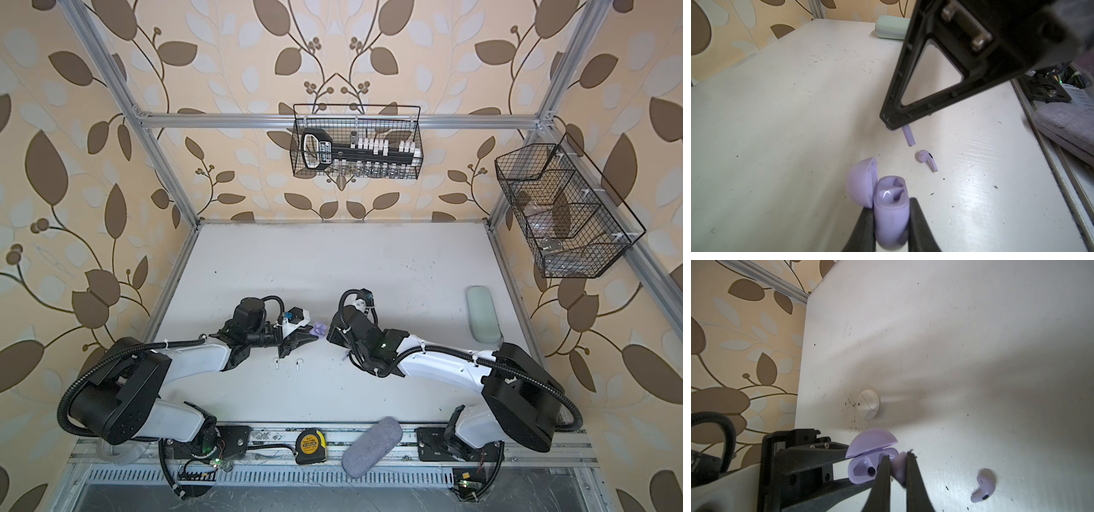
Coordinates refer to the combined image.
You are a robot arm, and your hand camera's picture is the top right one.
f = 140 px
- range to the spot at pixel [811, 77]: 34 centimeters
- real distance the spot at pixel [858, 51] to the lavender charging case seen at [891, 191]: 42 centimeters
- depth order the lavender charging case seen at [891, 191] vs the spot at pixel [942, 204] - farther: the spot at pixel [942, 204]
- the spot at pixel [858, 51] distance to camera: 42 centimeters
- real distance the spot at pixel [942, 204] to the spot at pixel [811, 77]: 37 centimeters
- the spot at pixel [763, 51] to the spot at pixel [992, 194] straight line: 65 centimeters
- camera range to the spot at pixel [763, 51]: 43 centimeters
